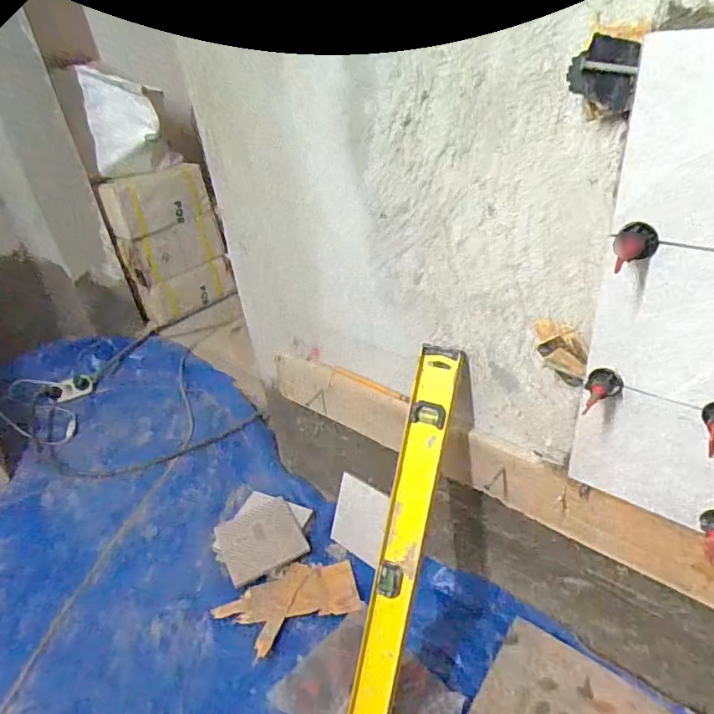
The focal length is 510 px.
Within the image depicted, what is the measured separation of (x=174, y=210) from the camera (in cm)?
166.2

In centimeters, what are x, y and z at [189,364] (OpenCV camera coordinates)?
(-50.5, 2.4, 154.9)

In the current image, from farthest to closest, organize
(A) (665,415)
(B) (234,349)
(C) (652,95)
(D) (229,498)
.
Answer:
1. (B) (234,349)
2. (D) (229,498)
3. (A) (665,415)
4. (C) (652,95)

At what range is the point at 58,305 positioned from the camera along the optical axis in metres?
1.59

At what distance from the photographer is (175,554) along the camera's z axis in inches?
41.05

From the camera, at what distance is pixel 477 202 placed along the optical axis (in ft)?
1.76

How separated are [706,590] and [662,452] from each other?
0.609 ft

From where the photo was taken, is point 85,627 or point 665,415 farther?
point 85,627

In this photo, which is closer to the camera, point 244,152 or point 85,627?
point 244,152

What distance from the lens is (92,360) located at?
1.61 m

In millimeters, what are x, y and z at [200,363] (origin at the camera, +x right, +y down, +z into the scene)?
(-469, 19, 1539)

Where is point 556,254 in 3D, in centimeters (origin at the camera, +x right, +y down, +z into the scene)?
(19.6, -10.1, 50.6)

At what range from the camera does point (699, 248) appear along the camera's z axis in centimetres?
40.7

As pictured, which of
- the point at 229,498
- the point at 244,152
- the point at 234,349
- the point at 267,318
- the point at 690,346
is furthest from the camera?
the point at 234,349

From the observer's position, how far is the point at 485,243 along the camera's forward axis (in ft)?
1.82

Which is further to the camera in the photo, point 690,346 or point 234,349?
point 234,349

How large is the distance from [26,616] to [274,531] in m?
0.54

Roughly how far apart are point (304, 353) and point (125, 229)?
1043mm

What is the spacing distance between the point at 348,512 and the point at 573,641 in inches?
16.98

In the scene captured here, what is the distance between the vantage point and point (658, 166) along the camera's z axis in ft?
1.31

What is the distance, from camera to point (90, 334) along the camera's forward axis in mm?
1642

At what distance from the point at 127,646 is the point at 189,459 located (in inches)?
17.87

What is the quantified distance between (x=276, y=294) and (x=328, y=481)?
418 millimetres
